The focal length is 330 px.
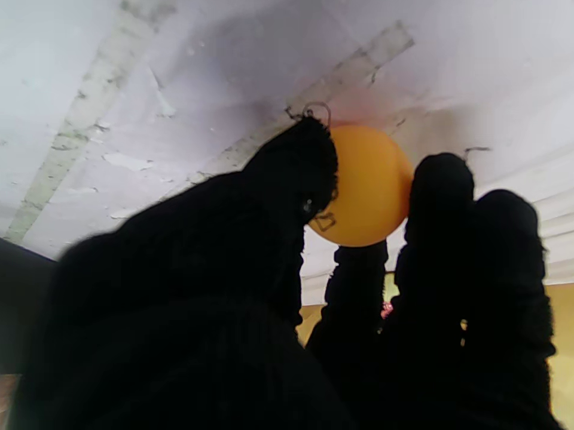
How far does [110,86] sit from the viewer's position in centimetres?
10.0

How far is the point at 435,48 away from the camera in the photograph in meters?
0.082

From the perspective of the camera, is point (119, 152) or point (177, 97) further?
point (119, 152)

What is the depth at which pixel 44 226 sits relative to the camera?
0.645 feet

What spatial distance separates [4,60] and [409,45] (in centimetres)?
10.6

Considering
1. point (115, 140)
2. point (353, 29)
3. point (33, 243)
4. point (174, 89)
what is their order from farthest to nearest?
point (33, 243) > point (115, 140) > point (174, 89) > point (353, 29)

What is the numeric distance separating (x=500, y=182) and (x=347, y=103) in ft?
0.300

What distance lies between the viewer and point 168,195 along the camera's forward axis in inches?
6.27

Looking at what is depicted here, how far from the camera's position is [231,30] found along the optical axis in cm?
8.1

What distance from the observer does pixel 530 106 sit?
99 millimetres

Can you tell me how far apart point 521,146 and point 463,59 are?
5.6cm

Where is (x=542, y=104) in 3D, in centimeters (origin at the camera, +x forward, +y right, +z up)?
(9.7, 8.3, 3.6)

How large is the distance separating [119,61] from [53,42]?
0.015 meters

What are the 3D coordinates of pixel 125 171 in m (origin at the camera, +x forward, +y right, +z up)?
(0.142, -0.066, 0.018)

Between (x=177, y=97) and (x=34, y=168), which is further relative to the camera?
(x=34, y=168)

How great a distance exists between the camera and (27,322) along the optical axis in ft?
0.765

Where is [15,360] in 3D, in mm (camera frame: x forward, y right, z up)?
(223, -172, -93)

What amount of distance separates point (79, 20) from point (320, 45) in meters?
0.057

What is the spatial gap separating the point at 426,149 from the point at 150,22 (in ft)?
0.318

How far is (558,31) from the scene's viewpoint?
0.247ft

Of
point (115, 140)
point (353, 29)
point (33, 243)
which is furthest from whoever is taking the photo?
point (33, 243)

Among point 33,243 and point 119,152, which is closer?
point 119,152

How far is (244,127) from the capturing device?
0.114m
